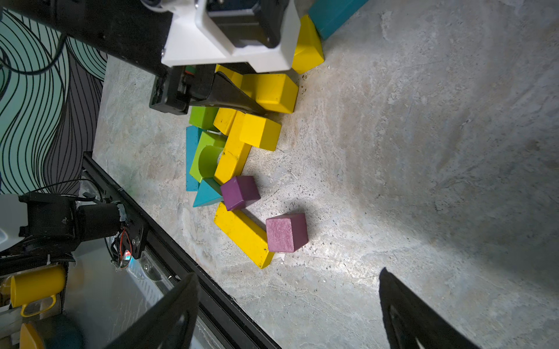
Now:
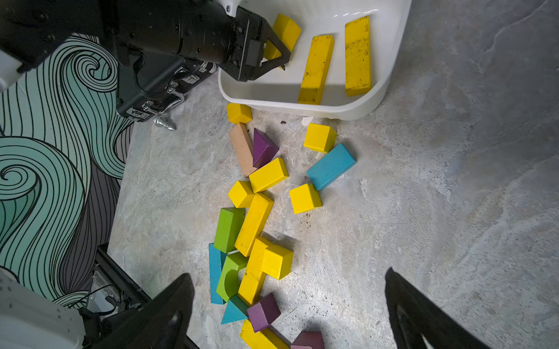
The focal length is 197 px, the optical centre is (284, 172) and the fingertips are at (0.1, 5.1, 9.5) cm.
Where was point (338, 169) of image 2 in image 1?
[351, 5]
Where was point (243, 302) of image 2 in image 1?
[218, 183]
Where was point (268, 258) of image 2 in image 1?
[249, 124]
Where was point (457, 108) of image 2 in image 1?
out of view
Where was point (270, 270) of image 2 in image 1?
[249, 138]
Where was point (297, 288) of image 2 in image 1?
[281, 167]
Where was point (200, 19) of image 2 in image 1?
out of view
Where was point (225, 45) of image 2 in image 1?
out of view
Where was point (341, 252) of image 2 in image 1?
[341, 116]
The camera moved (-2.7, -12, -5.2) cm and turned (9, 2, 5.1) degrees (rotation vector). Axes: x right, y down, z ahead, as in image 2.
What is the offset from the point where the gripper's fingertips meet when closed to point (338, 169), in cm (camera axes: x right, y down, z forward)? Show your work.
Match in image 1: (351, 5)
Lens distortion: small
With the camera's turn undone = (351, 5) rotated by (-9, -2, -5.1) degrees = (325, 49)
Parallax in y = 49 - 169 = -120 px
Pixels from centre = 49 - 172 = -123 px
Depth = (focal length · move down - pixels from centre · move ahead) / parallax = (197 · (-12) - (-123) · (-5.2)) / (-120) = (-2364 - 639.6) / (-120) = -3003.6 / (-120) = 25.0 cm
Right of the camera = (x - centre x) · depth / focal length = (338 - 284) · 25.0 / 197 = 6.9 cm
Down from the camera = (y - centre y) · depth / focal length = (169 - 172) · 25.0 / 197 = -0.4 cm
Offset = (right, down, depth) - fingertips = (6.9, -0.4, 25.0) - (0.1, 5.1, 9.5) = (6.8, -5.5, 15.5) cm
Between the fingers? no
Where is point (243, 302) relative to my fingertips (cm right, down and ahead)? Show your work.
Match in image 1: (218, 183)
Lens distortion: small, but non-square pixels can throw off triangulation
Estimated depth ≈ 29.3 cm
Right of the camera ≈ -6.0 cm
Down from the camera ≈ 18.2 cm
Offset = (right, down, depth) - fingertips = (-6.0, 18.2, 29.3) - (0.1, 5.1, 9.5) = (-6.1, 13.1, 19.8) cm
Between the fingers? no
